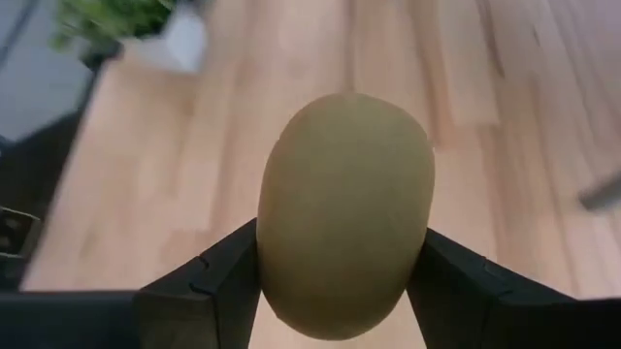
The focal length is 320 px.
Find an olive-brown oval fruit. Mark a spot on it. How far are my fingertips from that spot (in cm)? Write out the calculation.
Where the fingertips would meet: pixel (338, 230), depth ≈ 10.9 cm
Olive-brown oval fruit: pixel (347, 187), depth ≈ 7.5 cm
Ahead = object depth - fingertip depth = 7.5 - 10.9 = -3.4 cm
Right of the fingertips ≈ -0.1 cm
Down from the fingertips ≈ -1.6 cm
Straight-line distance = sqrt(ahead^2 + right^2 + down^2) = sqrt((-3.4)^2 + (-0.1)^2 + (-1.6)^2) = 3.8 cm
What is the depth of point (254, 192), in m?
0.31
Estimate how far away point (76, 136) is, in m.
0.38
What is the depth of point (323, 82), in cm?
34.1
